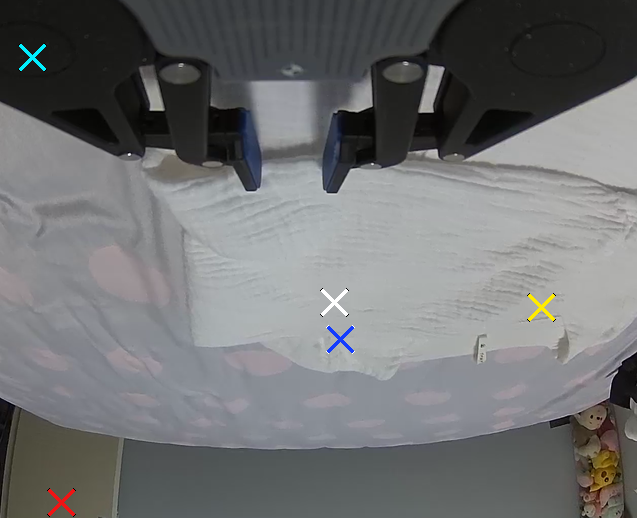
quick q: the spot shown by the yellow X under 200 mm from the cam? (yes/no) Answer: No
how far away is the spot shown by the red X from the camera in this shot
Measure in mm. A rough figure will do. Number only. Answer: 1209
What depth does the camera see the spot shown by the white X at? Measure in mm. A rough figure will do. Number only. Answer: 285
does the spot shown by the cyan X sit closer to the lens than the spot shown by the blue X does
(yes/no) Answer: Yes
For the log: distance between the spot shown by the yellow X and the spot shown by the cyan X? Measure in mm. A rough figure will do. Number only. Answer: 368
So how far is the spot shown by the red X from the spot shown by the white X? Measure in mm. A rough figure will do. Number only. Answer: 1875
